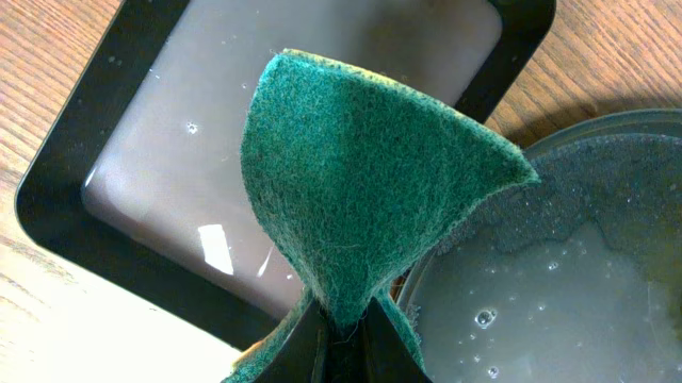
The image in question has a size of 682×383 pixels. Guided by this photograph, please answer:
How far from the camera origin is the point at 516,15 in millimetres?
210

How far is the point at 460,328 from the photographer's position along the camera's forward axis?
0.252 metres

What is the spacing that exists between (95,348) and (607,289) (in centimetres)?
37.4

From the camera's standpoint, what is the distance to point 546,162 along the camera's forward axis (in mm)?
236

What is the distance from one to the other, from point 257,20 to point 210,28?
28mm

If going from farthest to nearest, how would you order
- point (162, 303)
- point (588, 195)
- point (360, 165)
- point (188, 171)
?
1. point (588, 195)
2. point (188, 171)
3. point (162, 303)
4. point (360, 165)

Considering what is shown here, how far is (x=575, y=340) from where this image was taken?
26.1 cm

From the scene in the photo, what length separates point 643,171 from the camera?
0.806 ft

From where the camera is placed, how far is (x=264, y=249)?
0.772 ft

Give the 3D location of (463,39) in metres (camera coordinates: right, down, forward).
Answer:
(0.077, -0.098, 0.221)

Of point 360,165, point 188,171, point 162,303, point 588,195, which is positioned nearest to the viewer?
point 360,165

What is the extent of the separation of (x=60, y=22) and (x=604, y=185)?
0.369 meters

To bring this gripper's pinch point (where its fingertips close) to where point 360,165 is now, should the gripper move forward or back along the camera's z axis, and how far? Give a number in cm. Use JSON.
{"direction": "back", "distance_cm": 1.7}

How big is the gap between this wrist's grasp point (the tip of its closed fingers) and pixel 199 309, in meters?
0.148

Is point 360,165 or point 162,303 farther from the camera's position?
point 162,303

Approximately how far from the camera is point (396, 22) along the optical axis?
0.216m

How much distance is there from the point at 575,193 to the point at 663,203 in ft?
0.234

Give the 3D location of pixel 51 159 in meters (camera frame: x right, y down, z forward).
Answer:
(-0.155, -0.018, 0.181)

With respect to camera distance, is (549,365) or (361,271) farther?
(549,365)

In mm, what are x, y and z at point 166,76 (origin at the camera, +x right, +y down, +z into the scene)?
(-108, -71, 210)

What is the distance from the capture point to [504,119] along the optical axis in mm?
236

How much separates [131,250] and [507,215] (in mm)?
250

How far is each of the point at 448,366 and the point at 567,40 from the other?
244 millimetres

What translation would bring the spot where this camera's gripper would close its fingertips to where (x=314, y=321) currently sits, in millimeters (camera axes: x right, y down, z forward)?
(-5, -5, -19)

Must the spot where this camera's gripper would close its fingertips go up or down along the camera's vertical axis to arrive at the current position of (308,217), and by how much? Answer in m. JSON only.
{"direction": "up", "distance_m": 0.028}

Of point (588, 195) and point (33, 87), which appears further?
point (588, 195)

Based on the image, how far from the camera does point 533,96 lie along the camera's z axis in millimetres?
235
